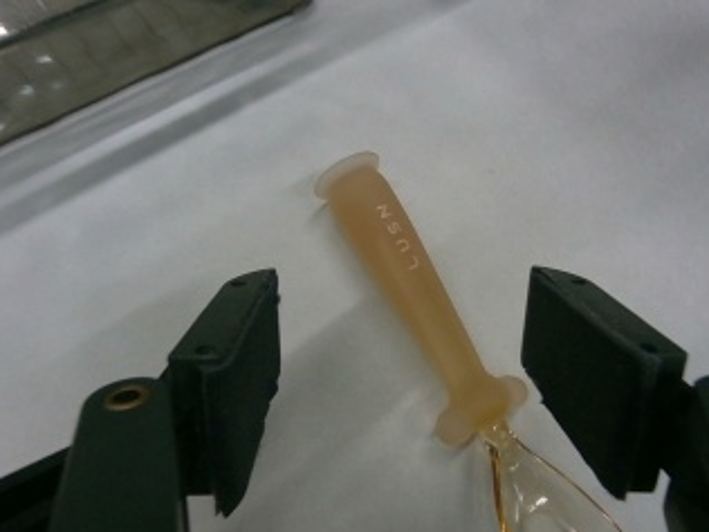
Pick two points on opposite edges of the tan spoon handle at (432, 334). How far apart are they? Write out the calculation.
Real span ≈ 8.7 cm
Opposite edges: (328, 172), (490, 425)
Span in the image = √((490 - 328)² + (425 - 172)²) = 300 px
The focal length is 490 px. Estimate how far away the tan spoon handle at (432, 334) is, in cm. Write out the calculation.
Depth = focal length × real span / span in the image = 490 × 8.7 / 300 = 14.2 cm
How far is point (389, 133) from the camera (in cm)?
16.2
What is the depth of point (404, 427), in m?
0.126
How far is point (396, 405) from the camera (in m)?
0.128
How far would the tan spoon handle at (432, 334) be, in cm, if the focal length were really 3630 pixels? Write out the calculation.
Depth = focal length × real span / span in the image = 3630 × 8.7 / 300 = 105.3 cm
